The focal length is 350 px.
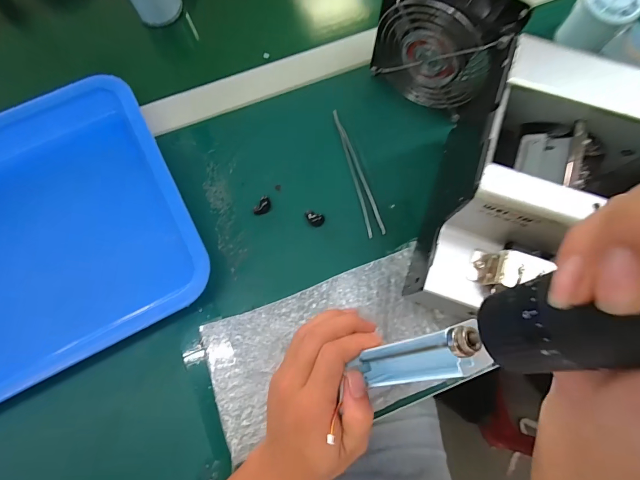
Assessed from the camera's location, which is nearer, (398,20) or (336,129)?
(398,20)

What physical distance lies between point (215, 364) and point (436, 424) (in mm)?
345

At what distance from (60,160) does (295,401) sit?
1.408 ft

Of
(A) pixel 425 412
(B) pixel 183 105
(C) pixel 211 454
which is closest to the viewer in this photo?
(C) pixel 211 454

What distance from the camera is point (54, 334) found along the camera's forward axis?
0.500 m

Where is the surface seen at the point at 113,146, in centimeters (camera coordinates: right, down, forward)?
(-27.6, -12.5, 47.3)

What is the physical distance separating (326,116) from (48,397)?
0.381 metres

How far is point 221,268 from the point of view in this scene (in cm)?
35.2

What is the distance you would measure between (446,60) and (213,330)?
33.5 centimetres

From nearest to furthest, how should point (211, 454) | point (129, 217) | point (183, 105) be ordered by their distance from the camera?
point (211, 454) < point (183, 105) < point (129, 217)

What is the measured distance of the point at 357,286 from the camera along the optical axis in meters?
0.337

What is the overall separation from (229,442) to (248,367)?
64 millimetres

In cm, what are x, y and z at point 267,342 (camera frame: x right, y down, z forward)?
(-4.8, 9.5, 32.9)

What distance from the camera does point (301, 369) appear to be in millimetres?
254

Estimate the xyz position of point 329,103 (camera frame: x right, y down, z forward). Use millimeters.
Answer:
(11, -149, 386)

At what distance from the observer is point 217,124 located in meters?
0.381

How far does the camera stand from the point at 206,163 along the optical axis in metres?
0.378

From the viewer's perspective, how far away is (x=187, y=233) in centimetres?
32.6

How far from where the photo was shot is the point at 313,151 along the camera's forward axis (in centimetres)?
38.0

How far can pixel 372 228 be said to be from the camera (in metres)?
0.358

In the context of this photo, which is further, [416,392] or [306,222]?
[306,222]

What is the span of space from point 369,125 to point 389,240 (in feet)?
0.423

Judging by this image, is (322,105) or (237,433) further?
(322,105)
